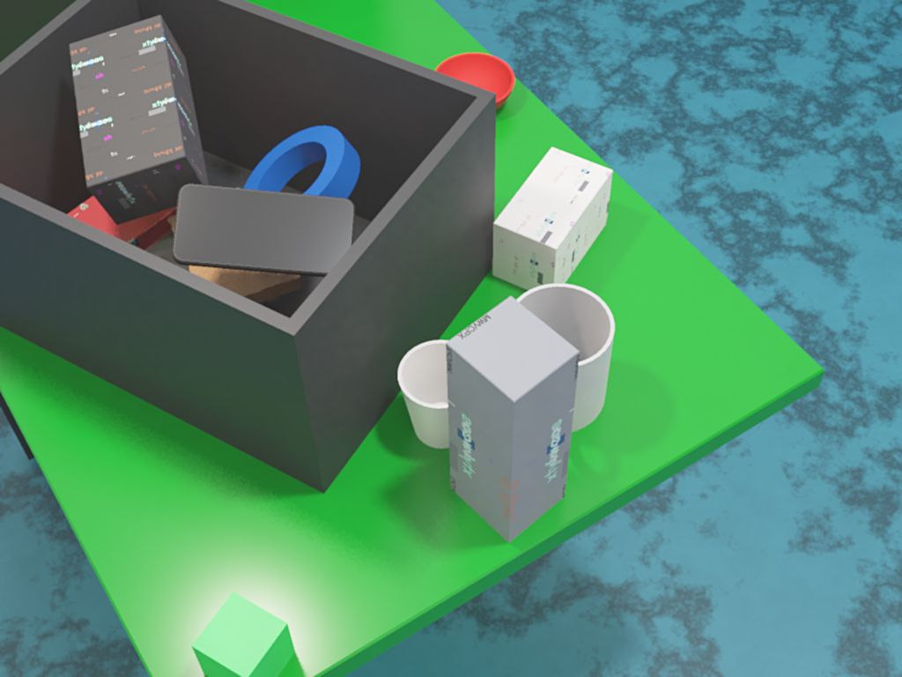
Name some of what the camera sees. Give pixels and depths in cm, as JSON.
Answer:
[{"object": "box", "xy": [510, 416], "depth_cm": 88.5}]

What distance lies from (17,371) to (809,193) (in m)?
1.47

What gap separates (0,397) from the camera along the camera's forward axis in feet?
5.66

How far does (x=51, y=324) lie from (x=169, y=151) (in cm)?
20.8

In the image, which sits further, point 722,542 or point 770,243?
point 770,243

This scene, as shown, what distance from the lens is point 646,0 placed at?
2.51 metres

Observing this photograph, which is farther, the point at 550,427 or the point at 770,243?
the point at 770,243

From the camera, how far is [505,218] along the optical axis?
1.15 m

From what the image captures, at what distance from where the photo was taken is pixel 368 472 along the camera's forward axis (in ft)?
3.52

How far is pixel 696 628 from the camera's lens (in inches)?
65.43

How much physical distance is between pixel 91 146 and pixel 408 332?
12.32 inches

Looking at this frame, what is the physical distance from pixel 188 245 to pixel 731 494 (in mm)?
1047

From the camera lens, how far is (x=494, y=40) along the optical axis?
2435mm

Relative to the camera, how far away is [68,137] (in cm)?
118.1

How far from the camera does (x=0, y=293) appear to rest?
3.683 ft

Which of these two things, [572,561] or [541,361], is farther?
[572,561]

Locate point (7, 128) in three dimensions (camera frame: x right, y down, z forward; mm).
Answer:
(-398, -188, 1105)

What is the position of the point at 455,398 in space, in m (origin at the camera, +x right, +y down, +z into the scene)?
(0.004, 0.046, 0.943)
